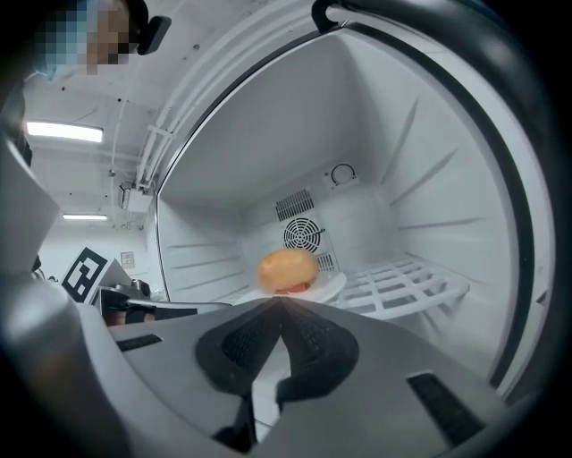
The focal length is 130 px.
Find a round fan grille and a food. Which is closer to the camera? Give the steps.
Round fan grille: at (300, 233), depth ~ 28.1 cm
Food: at (287, 271), depth ~ 18.0 cm
Comparison: 18.0 < 28.1
Closer to the camera: food
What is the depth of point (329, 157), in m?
0.240
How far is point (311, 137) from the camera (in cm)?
18.5
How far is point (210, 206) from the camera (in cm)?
29.9
